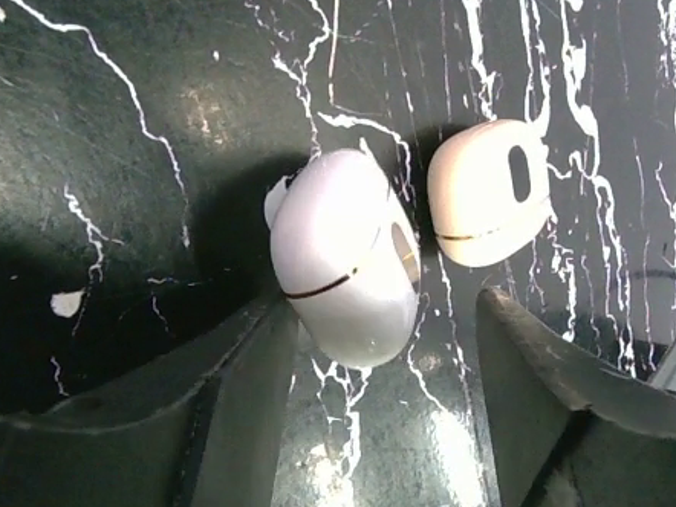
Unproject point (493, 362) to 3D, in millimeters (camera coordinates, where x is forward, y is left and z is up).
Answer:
(119, -31, -22)

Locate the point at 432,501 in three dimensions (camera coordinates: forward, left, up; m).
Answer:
(0.213, -0.034, -0.088)

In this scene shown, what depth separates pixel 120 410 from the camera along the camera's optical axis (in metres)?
0.07

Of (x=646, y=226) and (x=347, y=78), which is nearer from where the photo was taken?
(x=347, y=78)

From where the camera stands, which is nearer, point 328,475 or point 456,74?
point 328,475

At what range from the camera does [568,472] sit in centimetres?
6.9

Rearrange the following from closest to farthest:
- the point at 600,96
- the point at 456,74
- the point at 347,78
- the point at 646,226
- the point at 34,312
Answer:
the point at 34,312, the point at 347,78, the point at 456,74, the point at 600,96, the point at 646,226

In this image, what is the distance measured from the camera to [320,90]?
0.16m

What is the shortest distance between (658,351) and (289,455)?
288mm

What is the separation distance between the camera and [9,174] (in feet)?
0.38

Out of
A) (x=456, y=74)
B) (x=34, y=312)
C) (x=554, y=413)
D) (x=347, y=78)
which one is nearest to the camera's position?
(x=554, y=413)

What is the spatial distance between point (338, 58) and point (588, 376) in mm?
113

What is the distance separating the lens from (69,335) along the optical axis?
125 millimetres

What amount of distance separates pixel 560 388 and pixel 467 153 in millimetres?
111

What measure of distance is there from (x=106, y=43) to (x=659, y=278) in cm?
34.0

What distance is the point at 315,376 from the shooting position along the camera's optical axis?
0.17 meters

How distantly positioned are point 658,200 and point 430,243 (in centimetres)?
21.6

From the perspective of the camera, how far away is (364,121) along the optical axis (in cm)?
17.4

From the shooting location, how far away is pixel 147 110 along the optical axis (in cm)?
13.1

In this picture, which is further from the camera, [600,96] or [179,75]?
[600,96]

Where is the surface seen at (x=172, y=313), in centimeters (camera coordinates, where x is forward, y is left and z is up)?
(14.0, 3.7, -1.4)

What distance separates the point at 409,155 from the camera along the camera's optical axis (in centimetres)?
18.8

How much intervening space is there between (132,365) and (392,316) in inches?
2.26
